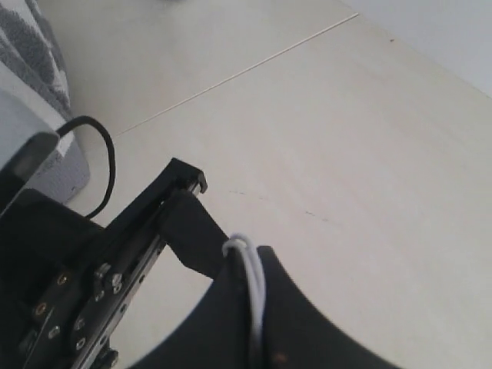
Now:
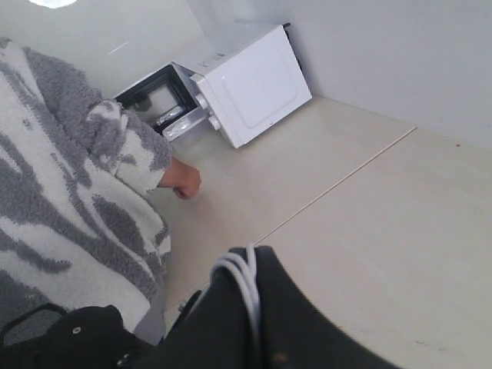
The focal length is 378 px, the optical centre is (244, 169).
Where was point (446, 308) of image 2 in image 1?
[340, 186]
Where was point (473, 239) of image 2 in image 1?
[379, 130]
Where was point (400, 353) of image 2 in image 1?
[291, 218]
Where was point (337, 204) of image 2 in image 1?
[263, 80]
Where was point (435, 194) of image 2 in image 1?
[358, 84]
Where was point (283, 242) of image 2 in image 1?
[202, 109]
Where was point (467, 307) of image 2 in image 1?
[358, 186]
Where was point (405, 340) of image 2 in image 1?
[299, 208]
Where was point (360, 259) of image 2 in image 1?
[274, 135]
